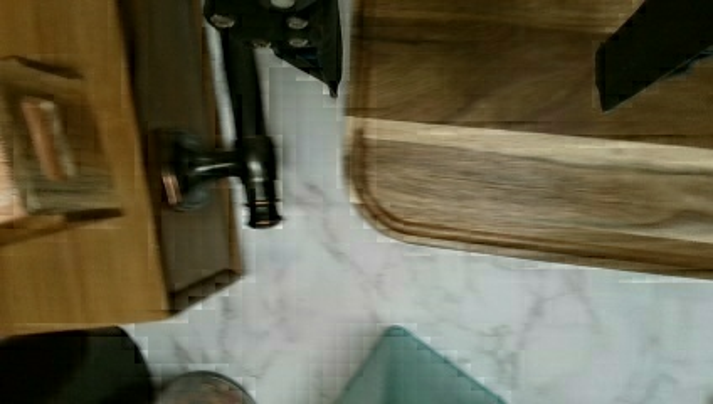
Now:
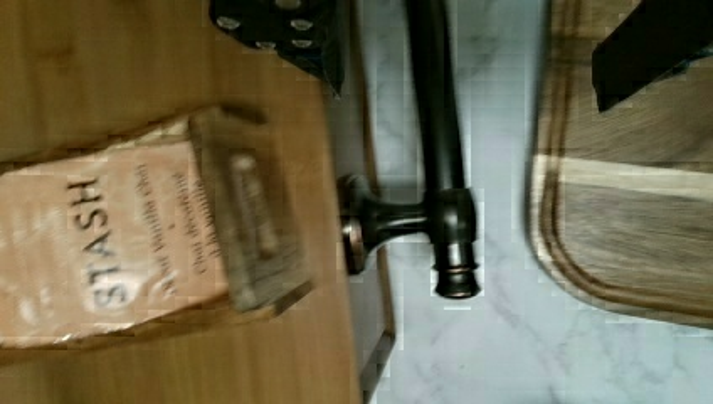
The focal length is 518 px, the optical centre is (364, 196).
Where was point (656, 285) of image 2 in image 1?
[443, 219]
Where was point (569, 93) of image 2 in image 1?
[369, 65]
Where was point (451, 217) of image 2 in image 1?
[252, 159]
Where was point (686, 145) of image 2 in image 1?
[459, 106]
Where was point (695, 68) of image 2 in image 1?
[464, 42]
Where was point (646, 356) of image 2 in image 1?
[444, 280]
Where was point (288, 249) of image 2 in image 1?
[91, 178]
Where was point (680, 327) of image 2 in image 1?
[469, 256]
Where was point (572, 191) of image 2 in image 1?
[374, 145]
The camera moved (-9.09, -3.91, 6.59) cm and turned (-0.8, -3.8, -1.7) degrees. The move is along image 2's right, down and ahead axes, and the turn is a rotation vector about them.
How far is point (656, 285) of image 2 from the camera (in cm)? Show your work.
Match in image 1: (443, 219)
Lens distortion: small
Corrected for the turn = (443, 219) rotated by (0.8, 3.8, 1.7) degrees = (478, 215)
Shift in x = 478 − 656 = -178 px
Pixels from centre = 478 − 364 = 114 px
Depth = (focal length × move right − pixels from centre × move ahead) / shift = (518 × (-9.09) − 114 × 6.59) / (-178) = (-4708.62 − 751.26) / (-178) = -5459.88 / (-178) = 30.7 cm
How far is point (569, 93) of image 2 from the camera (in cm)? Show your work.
Match in image 1: (369, 65)
Lens distortion: small
Corrected for the turn = (369, 65) rotated by (0.8, 3.8, 1.7) degrees = (408, 58)
Shift in x = 408 − 569 = -161 px
Pixels from centre = 408 − 364 = 44 px
Depth = (focal length × move right − pixels from centre × move ahead) / shift = (518 × (-9.09) − 44 × 6.59) / (-161) = (-4708.62 − 289.96) / (-161) = -4998.58 / (-161) = 31.0 cm
